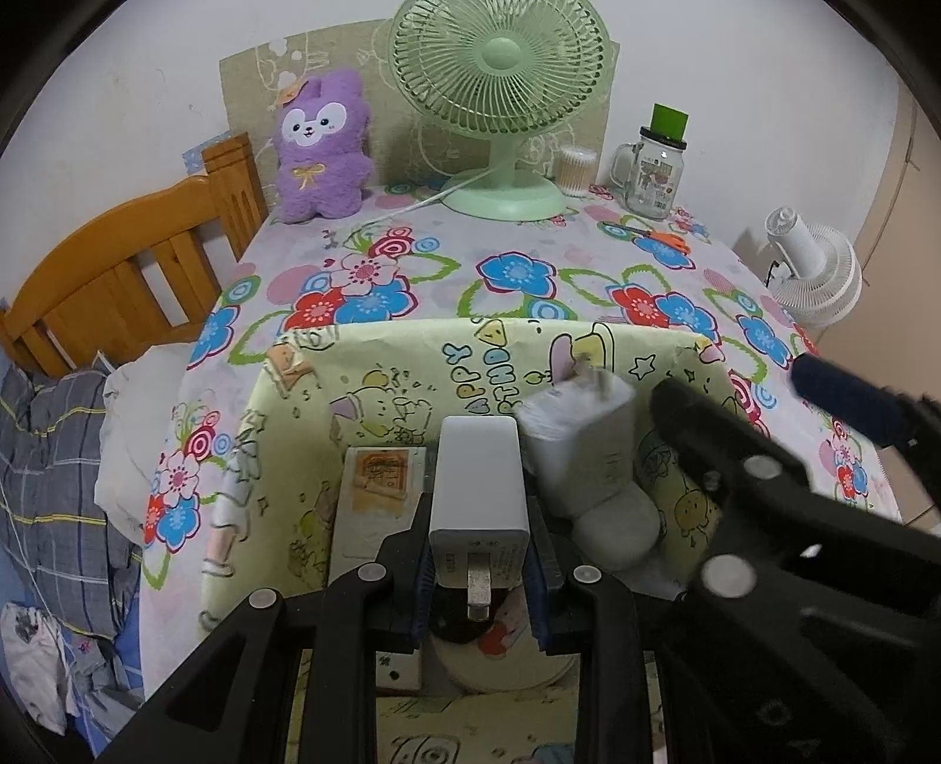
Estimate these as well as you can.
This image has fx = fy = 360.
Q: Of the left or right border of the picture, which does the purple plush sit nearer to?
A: left
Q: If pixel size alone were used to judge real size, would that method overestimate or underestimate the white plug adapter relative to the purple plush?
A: overestimate
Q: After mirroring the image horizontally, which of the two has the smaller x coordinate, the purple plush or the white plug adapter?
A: the white plug adapter
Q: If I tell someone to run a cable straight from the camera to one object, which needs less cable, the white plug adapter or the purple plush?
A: the white plug adapter
